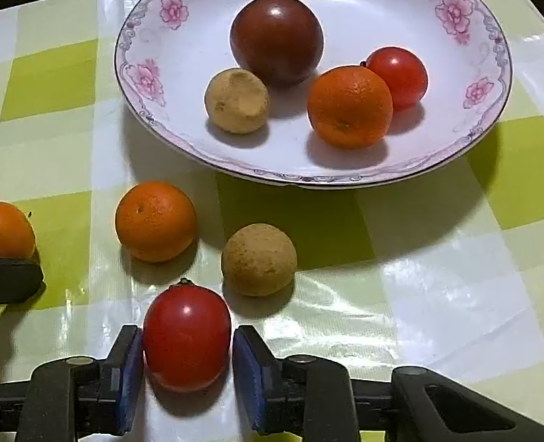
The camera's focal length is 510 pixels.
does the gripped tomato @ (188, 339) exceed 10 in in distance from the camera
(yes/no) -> No.
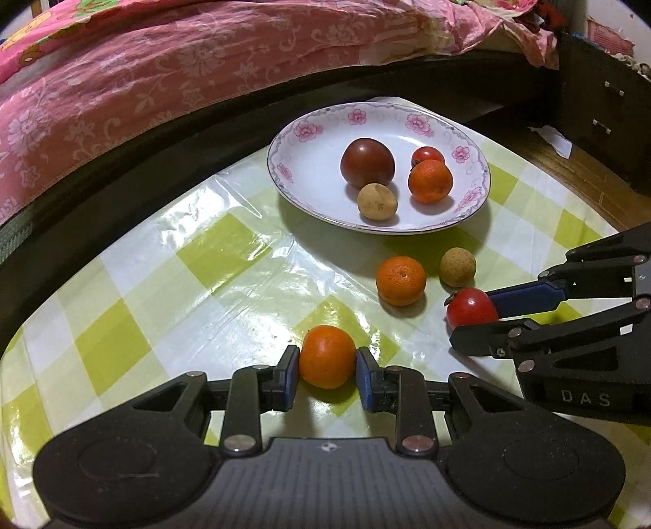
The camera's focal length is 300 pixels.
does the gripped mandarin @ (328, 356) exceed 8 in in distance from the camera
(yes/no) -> No.
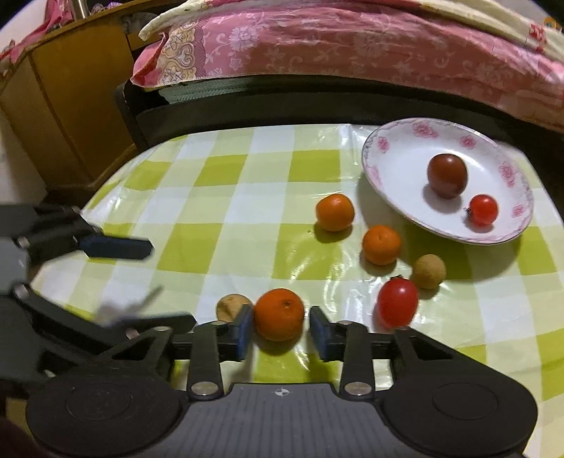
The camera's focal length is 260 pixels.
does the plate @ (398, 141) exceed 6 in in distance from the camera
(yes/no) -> Yes.
